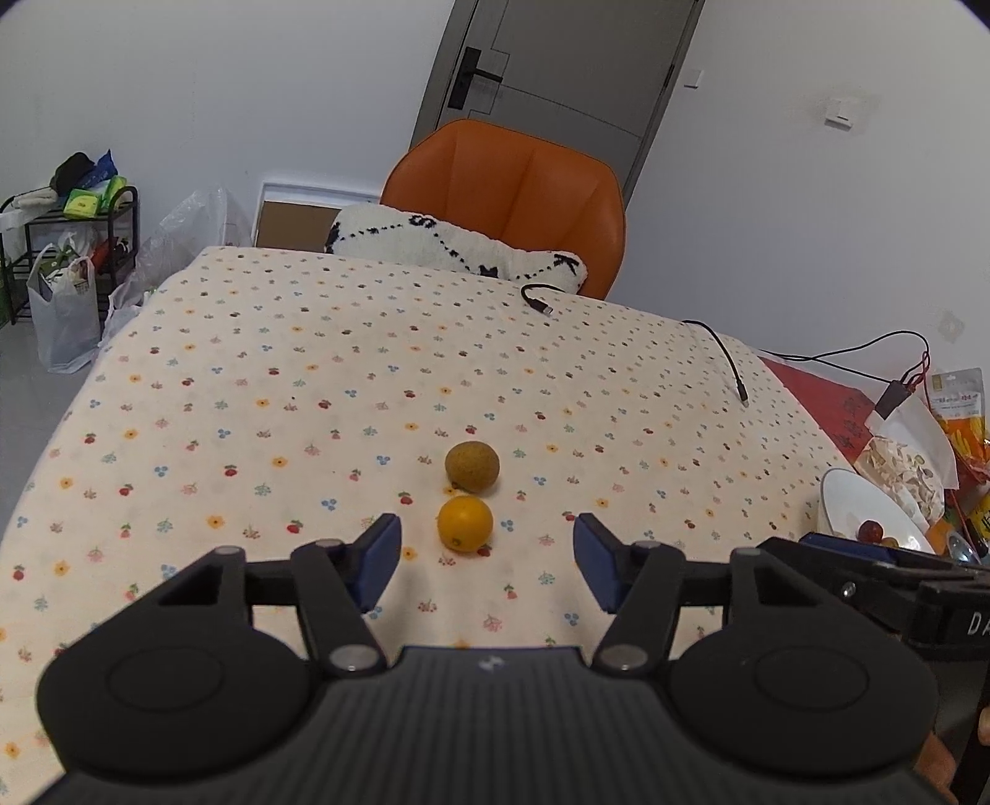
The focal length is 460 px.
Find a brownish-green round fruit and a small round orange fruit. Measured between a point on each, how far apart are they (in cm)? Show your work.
Brownish-green round fruit: at (472, 462), depth ≈ 23.0 cm
Small round orange fruit: at (465, 521), depth ≈ 19.9 cm
Gap across the image ≈ 2.3 cm
Depth gap = 23.0 - 19.9 = 3.1 cm
Straight-line distance = sqrt(gap across the image^2 + depth gap^2) = sqrt(2.3^2 + 3.1^2) = 3.9 cm
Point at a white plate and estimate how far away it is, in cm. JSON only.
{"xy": [851, 501], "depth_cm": 31.5}
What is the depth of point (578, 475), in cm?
27.7
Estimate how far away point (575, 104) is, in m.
1.392
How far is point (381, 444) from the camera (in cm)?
24.8
